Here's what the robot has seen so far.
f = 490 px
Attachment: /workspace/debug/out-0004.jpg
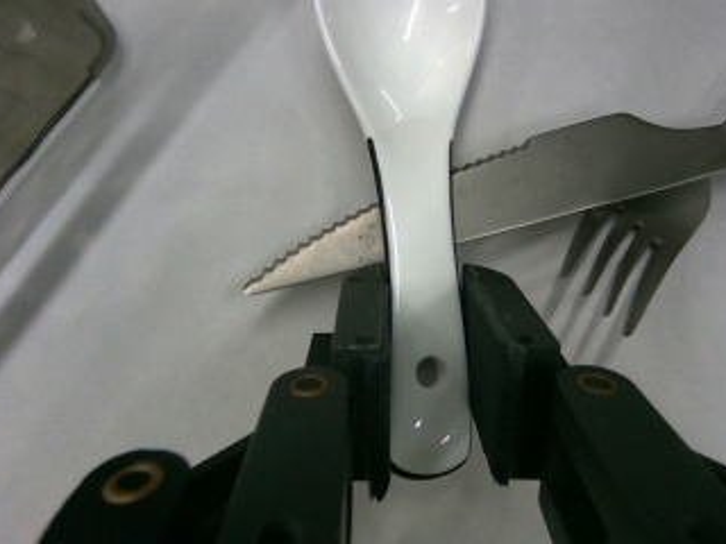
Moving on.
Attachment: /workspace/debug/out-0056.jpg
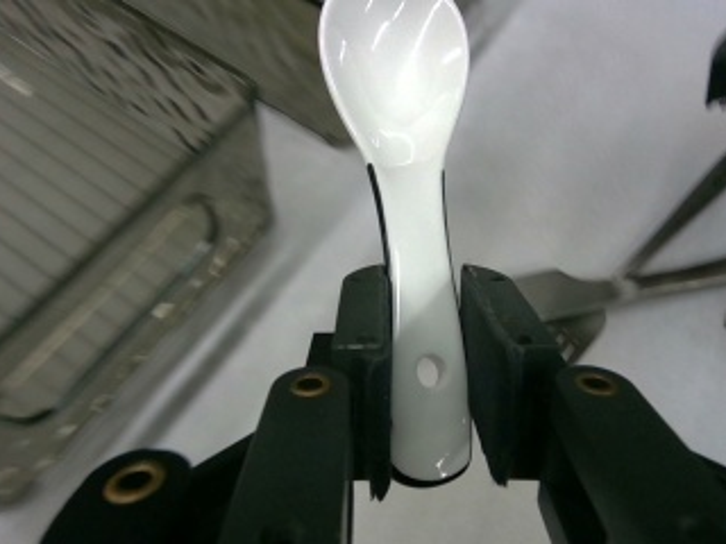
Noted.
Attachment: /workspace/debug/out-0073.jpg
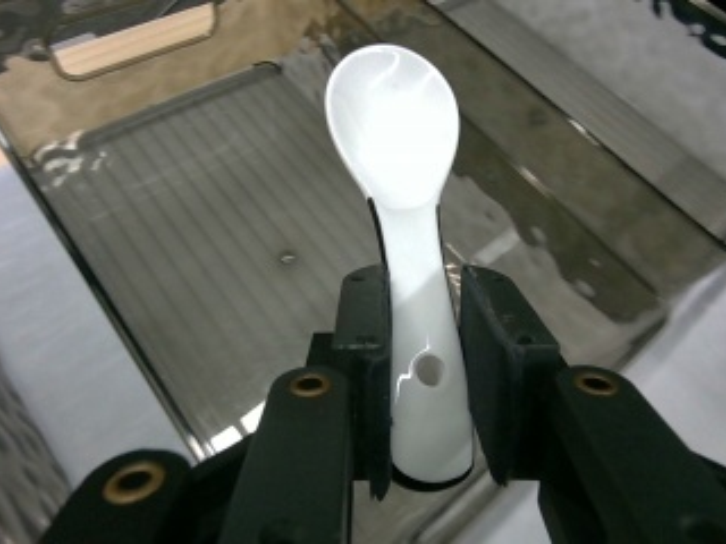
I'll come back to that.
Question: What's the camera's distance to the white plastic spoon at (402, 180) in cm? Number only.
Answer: 10.6

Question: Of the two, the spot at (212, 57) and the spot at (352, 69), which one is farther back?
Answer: spot at (212, 57)

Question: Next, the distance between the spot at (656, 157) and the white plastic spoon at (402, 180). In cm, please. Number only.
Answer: 28.2

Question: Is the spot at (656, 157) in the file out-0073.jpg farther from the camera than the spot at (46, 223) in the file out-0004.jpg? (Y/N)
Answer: Y

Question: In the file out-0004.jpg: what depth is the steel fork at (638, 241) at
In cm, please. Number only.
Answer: 11.6

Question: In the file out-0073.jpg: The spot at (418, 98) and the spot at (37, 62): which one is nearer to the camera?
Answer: spot at (418, 98)

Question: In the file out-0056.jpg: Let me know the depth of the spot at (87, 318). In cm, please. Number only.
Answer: 14.3

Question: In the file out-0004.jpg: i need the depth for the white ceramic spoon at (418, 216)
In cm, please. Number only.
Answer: 9.3

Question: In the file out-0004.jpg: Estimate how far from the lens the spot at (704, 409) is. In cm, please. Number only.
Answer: 11.0

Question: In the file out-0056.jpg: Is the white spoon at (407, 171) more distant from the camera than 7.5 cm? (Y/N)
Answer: Y

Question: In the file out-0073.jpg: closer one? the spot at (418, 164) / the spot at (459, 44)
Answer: spot at (418, 164)

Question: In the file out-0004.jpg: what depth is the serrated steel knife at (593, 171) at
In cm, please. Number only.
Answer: 10.7

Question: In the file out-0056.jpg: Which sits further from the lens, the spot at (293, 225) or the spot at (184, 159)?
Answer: spot at (293, 225)

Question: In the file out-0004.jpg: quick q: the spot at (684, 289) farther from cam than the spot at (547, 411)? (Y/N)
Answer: Y

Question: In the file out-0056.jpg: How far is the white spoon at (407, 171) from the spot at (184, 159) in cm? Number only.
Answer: 7.5

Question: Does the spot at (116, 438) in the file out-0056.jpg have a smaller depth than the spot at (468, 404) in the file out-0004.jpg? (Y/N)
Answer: N

